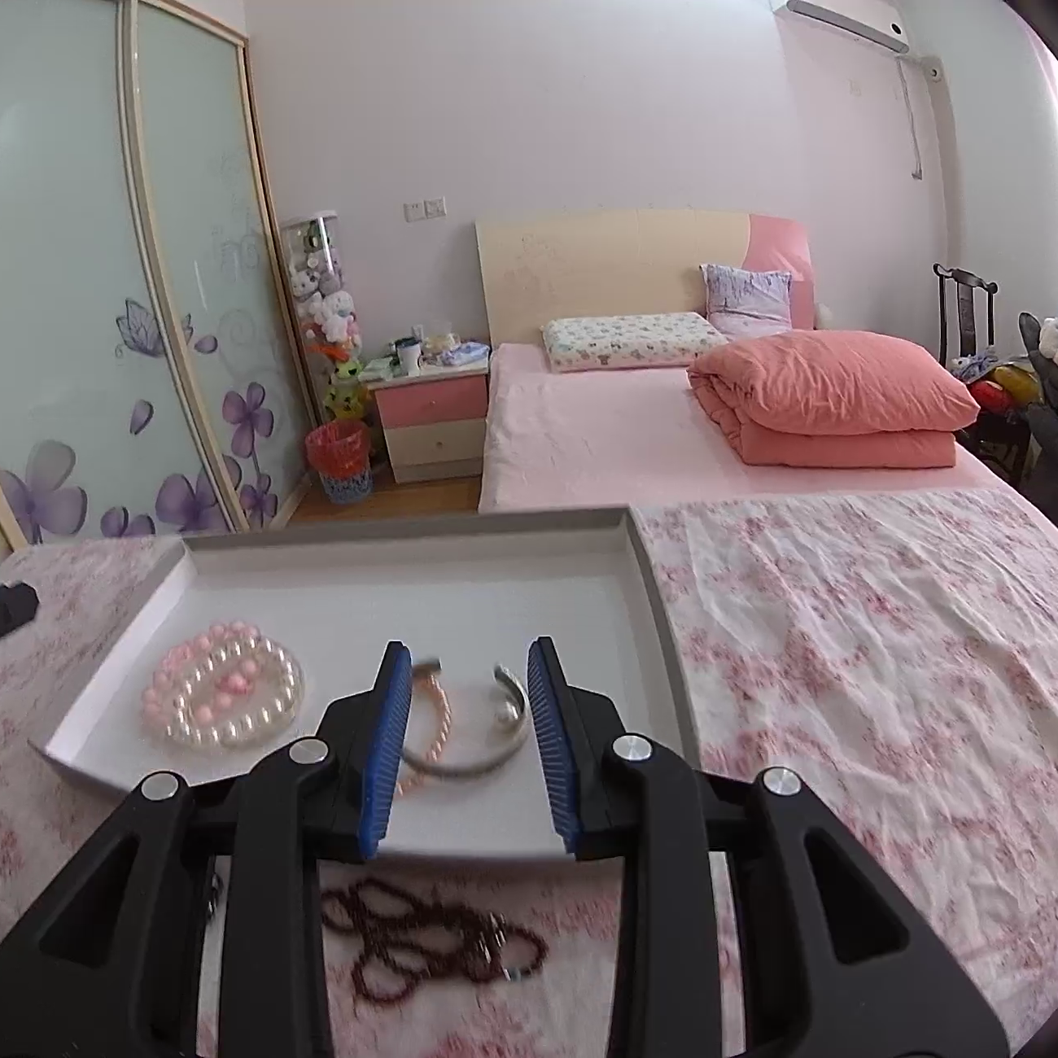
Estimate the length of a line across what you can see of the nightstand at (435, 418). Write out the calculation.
True span ≈ 45.3 cm
Opposite edges: (427, 367), (445, 478)
Span in the image = √((445 - 427)² + (478 - 367)²) = 112 px
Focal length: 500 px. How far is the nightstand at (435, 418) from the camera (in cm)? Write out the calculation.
Depth = focal length · true span / span in the image = 500 · 45.3 / 112 = 202.2 cm
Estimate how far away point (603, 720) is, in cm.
8.6
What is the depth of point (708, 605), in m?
0.256
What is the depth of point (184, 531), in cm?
136.2
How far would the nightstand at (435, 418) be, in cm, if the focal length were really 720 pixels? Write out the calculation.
Depth = focal length · true span / span in the image = 720 · 45.3 / 112 = 291.2 cm
